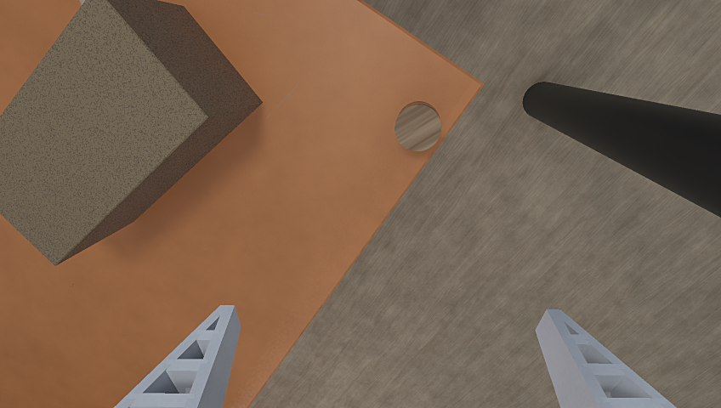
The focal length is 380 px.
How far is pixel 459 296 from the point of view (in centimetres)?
121.1

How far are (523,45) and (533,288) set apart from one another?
0.695m

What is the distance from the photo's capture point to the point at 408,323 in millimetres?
1276

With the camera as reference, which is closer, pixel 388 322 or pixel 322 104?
pixel 322 104

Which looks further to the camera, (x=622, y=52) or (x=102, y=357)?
(x=622, y=52)

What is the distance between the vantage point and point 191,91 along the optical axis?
0.232m

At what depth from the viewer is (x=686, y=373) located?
3.892 ft

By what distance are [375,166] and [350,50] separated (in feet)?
0.296

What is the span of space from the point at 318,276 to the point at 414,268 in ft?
2.872

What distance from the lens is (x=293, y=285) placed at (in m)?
0.368

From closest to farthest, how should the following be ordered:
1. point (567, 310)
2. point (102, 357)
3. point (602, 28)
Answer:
point (102, 357) < point (602, 28) < point (567, 310)

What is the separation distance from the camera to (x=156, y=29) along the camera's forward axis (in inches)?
9.45

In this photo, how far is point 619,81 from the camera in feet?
3.065

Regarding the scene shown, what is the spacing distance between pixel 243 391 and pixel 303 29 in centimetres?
38.0

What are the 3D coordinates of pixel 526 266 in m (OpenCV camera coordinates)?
(0.495, 0.186, 1.141)

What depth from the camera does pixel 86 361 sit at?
0.451 meters

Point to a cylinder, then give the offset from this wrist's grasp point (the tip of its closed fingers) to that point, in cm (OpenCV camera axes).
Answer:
(417, 126), offset (3.2, -9.1, 15.7)

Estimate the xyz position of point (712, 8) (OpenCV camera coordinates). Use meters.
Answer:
(0.789, -0.437, 0.857)

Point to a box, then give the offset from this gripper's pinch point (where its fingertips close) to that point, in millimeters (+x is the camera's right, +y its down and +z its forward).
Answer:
(113,121), offset (-164, -86, 123)
